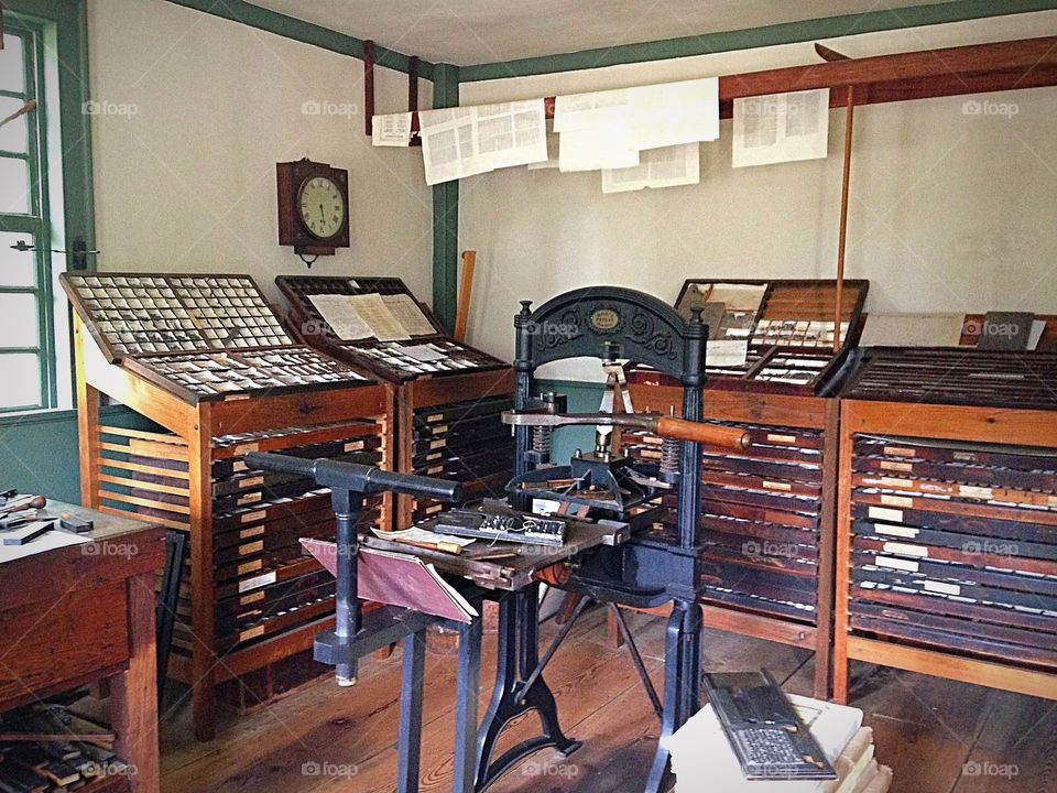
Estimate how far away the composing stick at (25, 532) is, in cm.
255.5
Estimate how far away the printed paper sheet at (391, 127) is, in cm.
475.0
